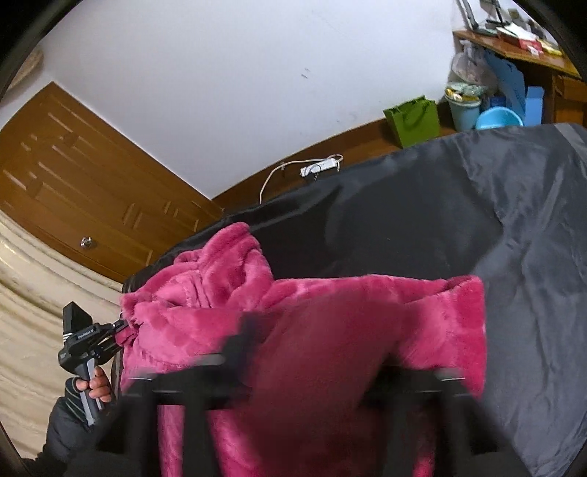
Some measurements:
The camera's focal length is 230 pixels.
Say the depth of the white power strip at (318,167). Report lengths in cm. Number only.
131.2
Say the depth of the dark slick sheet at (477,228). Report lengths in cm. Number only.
15.3
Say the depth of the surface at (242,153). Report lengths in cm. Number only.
134.8
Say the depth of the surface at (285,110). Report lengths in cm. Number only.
107.9
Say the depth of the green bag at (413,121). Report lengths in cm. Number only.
88.7
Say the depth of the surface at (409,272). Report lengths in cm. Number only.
17.4
